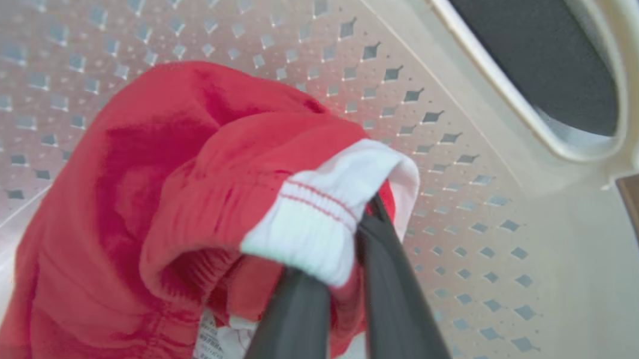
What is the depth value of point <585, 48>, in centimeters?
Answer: 19.1 cm.
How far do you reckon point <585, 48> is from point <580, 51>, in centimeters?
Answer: Best guess: 0.4 cm.
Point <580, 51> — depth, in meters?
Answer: Depth: 0.194 m.
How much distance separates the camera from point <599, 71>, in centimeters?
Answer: I'd say 19.6 cm.
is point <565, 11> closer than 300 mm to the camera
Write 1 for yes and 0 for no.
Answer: 1
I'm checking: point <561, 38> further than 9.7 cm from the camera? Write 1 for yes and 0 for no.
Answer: 1
